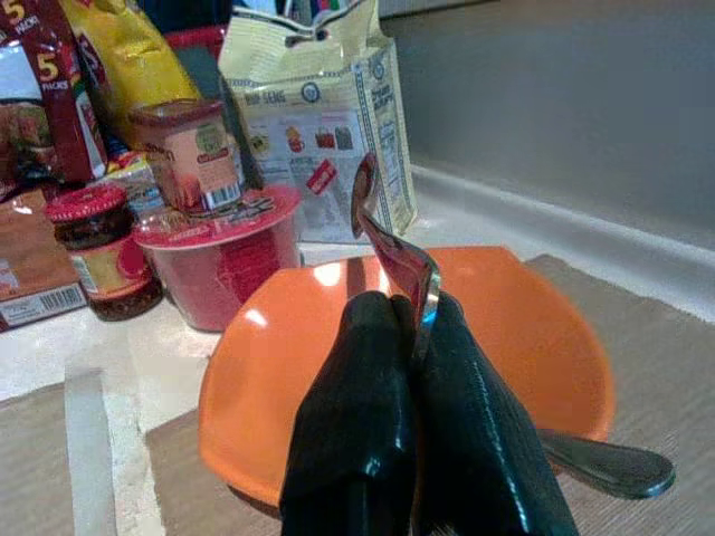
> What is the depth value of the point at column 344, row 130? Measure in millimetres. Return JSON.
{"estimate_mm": 398}
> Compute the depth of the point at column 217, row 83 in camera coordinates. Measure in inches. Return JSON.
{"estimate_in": 18.2}
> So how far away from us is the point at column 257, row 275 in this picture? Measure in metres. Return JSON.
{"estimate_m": 0.345}
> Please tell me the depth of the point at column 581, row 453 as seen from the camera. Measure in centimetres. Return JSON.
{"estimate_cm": 14.7}
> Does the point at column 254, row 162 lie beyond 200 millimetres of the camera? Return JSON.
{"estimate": true}
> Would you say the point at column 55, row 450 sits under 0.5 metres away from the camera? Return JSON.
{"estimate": true}
